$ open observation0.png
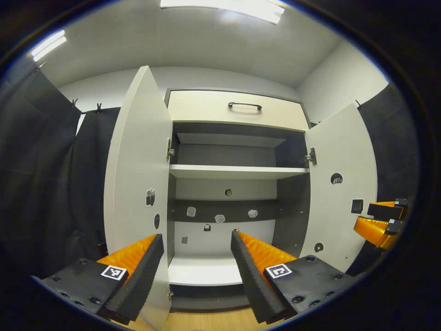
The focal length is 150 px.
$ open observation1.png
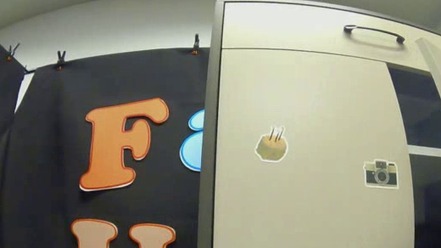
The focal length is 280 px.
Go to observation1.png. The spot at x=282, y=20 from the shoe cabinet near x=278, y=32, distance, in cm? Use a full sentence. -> Measured point to point, the spot at x=282, y=20 and the shoe cabinet near x=278, y=32 are 4.1 cm apart.
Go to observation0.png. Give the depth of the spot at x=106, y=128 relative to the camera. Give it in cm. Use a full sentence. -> As far as I can tell, the spot at x=106, y=128 is 71.7 cm from the camera.
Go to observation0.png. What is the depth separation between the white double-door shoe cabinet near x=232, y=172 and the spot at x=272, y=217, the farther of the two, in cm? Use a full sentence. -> Compared with the white double-door shoe cabinet near x=232, y=172, the spot at x=272, y=217 is farther from the lens by 22.1 cm.
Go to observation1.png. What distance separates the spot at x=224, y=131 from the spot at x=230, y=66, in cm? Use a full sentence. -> The estimated distance from the spot at x=230, y=66 to the spot at x=224, y=131 is 11.6 cm.
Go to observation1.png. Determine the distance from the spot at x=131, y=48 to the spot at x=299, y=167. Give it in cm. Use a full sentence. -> distance from the spot at x=131, y=48 to the spot at x=299, y=167 is roughly 103.5 cm
